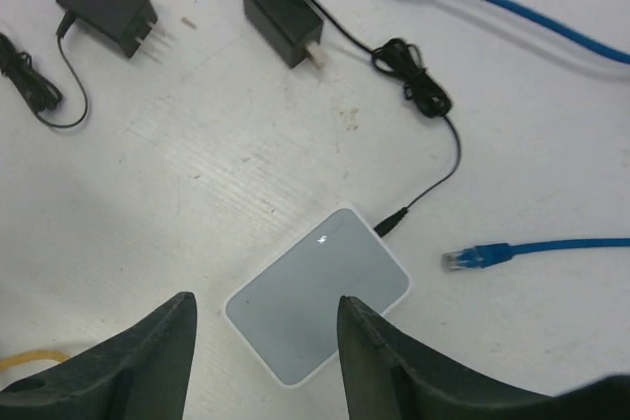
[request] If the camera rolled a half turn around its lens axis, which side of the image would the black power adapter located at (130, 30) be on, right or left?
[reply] Right.
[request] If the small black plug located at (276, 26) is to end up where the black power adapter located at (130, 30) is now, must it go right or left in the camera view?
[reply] Left.
